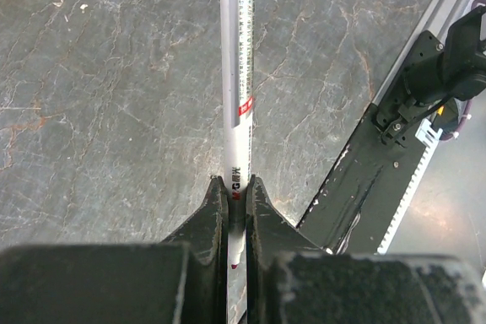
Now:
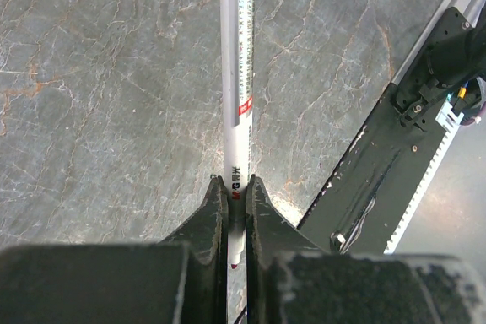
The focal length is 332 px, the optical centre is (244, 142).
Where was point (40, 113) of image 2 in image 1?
[43, 145]
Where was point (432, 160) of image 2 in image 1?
[414, 175]
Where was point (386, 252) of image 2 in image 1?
on the gripper
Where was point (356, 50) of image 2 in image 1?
[337, 74]
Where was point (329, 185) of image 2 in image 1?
[316, 202]
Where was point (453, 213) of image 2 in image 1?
[436, 224]
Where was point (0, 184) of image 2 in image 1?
[7, 212]
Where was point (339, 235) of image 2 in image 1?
[327, 249]
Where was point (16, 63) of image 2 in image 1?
[21, 100]
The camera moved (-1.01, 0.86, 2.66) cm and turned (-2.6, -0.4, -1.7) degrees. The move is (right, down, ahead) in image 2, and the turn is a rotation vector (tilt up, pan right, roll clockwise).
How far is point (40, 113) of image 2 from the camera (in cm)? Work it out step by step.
Match in image 1: (43, 145)
Lens distortion: small
Without the rotation = (43, 145) rotated by (2.6, 0.4, 1.7) degrees = (46, 124)
Disparity in y = 124 − 113 = 11 px
Pixels from centre = 124 − 142 = -18 px
Depth = (focal length × move down − pixels from centre × move ahead) / disparity = (332 × 0.86 − (-18) × 2.66) / 11 = (285.52 − (-47.88)) / 11 = 333.4 / 11 = 30.3 cm
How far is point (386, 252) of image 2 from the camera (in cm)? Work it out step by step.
Match in image 1: it moves with the camera, so can't triangulate
Depth ≈ 3.4 cm
